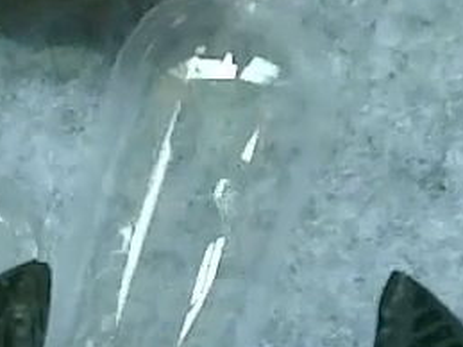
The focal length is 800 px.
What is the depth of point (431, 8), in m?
0.16
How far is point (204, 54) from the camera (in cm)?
16.8
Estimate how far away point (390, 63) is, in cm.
16.6
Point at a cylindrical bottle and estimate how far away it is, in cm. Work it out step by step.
Location: (215, 127)
Edges: (77, 198), (274, 256)
Size in pixels = sqrt((274 - 77)**2 + (256 - 198)**2) = 205 px
True size ~ 4.5 cm
Distance from the camera = focal length * true size / size in pixels = 800 * 4.5 / 205 = 17.6 cm
